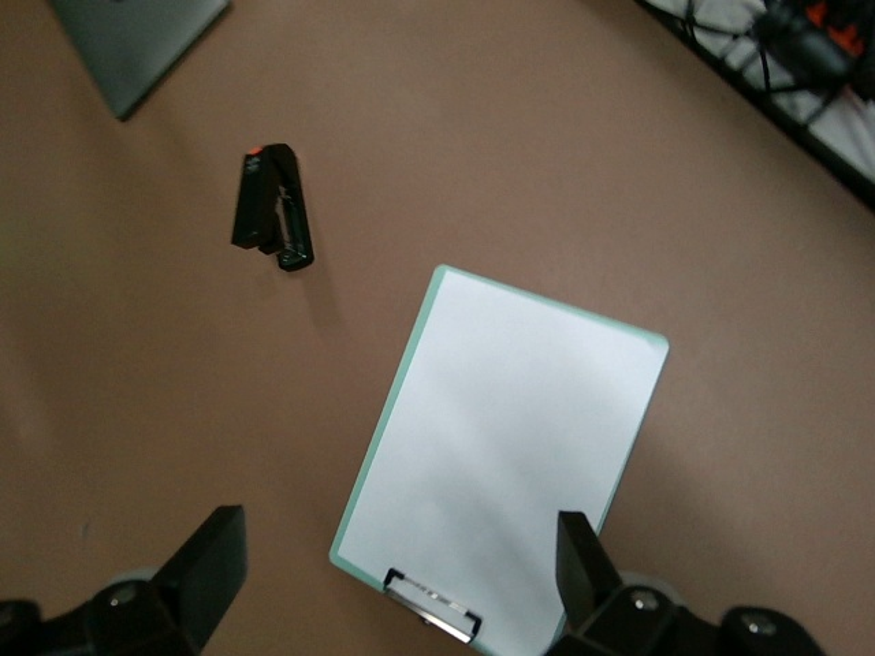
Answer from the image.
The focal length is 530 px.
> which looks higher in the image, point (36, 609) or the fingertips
The fingertips.
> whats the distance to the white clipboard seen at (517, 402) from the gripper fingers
About 12.6 in.
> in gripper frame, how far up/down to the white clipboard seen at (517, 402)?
Down: 1.6 in.
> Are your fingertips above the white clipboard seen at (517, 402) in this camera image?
No.
